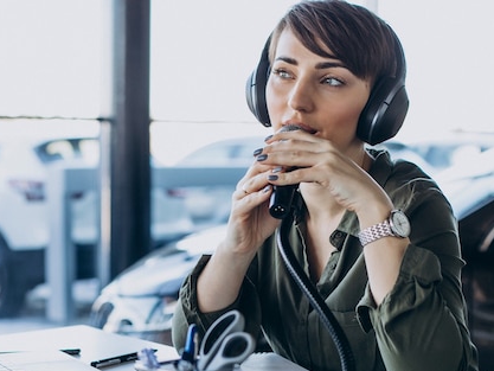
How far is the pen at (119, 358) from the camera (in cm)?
171.6
